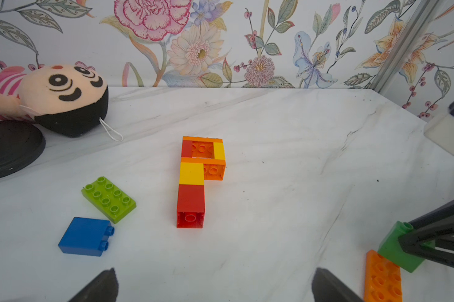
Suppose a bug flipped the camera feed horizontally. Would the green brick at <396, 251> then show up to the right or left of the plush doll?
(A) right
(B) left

B

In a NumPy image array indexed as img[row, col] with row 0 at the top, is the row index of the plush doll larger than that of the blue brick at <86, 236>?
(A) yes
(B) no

B

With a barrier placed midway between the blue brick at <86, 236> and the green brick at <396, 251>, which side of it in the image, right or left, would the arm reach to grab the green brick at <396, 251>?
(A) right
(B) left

A

